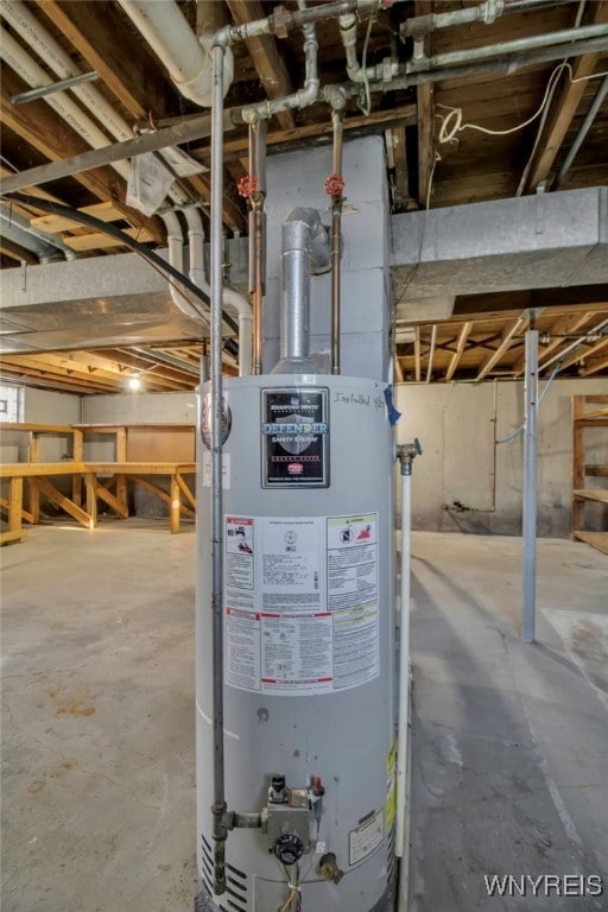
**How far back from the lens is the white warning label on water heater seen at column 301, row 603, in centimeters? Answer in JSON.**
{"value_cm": 111.5}

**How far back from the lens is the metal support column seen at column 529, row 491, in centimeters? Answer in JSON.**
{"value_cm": 291.1}

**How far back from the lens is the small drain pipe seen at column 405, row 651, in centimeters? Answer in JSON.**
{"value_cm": 135.1}

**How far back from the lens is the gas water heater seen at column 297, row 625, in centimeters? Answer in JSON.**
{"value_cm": 111.9}

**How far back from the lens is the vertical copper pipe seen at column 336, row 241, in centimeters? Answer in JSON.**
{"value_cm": 138.3}

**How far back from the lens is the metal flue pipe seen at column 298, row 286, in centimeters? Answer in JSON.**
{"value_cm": 128.7}

